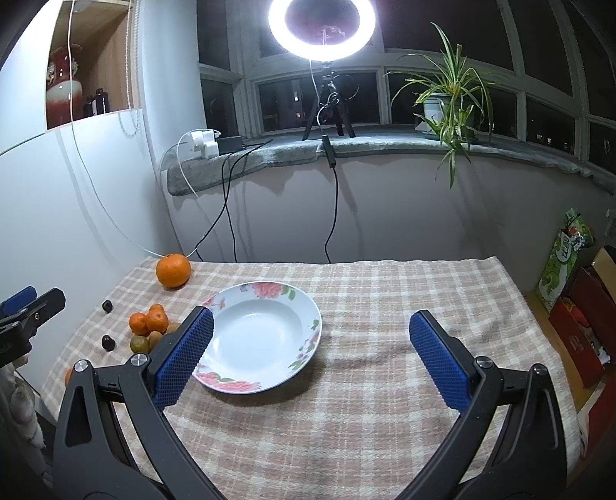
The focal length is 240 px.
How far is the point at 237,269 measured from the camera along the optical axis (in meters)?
0.440

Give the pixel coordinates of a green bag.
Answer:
(564, 265)

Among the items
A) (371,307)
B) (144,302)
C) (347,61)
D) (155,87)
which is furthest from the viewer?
(347,61)

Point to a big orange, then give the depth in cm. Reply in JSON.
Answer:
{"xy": [173, 270], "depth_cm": 38.5}

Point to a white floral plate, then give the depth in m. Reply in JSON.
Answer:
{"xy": [308, 304], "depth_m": 0.298}

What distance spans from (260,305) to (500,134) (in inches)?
58.97

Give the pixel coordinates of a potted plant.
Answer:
[449,104]

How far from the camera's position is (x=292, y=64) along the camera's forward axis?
95.9 cm

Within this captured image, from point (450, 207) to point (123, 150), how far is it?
81.2cm

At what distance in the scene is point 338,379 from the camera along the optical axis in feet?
0.749

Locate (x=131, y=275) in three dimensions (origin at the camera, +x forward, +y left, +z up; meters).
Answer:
(0.446, 0.424, -0.079)

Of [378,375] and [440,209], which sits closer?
[378,375]

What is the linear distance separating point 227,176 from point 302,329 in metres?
0.408

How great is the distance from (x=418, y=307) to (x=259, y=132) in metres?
1.201

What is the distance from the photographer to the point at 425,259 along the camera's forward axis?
1.812 feet

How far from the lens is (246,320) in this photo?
31.1cm

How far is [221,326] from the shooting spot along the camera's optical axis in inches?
11.74

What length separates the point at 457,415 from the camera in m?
0.154

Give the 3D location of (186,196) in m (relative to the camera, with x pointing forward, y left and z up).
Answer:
(0.582, 0.340, 0.127)

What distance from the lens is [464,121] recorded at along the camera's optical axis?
310 millimetres

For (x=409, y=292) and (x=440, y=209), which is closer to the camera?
(x=409, y=292)
